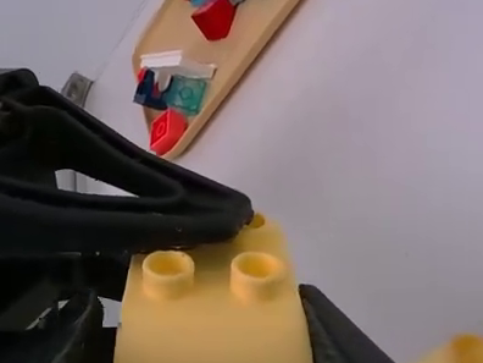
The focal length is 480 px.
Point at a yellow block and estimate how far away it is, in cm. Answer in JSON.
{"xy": [212, 351], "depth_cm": 7.4}
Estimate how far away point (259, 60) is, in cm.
41.6
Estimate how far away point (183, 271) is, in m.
0.084
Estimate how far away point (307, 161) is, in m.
0.319
